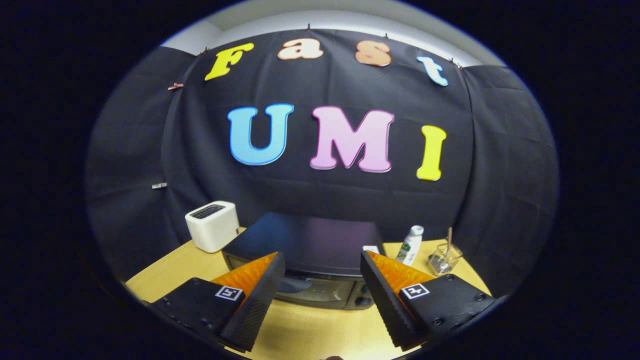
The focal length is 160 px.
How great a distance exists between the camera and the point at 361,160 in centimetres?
70.2

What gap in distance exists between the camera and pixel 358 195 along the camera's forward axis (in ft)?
2.416

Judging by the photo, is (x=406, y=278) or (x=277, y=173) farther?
(x=277, y=173)

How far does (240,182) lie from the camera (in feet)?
2.329

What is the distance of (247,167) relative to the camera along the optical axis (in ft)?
2.279

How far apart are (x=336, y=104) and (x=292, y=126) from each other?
0.742ft

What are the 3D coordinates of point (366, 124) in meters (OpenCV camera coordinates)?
(0.186, -0.318, 0.665)

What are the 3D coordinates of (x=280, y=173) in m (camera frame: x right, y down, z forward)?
(-0.195, -0.068, 0.706)

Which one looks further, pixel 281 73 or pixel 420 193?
pixel 420 193

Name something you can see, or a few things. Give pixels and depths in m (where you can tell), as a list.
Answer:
- white slot toaster (212,224): 0.436 m
- clear glass jar (444,259)
- desk (310,329)
- toaster oven (304,250): 0.294 m
- white bottle (411,244): 0.399 m

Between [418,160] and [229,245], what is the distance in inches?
32.92

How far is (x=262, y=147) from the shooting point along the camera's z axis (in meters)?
0.675

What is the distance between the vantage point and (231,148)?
26.16 inches

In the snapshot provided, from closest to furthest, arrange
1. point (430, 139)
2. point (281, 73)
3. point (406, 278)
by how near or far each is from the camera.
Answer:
point (406, 278), point (281, 73), point (430, 139)

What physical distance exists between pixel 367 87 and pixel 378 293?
836mm

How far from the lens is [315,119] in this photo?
0.656 meters

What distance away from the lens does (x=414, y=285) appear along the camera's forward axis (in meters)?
0.065

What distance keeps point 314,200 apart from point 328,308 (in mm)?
529
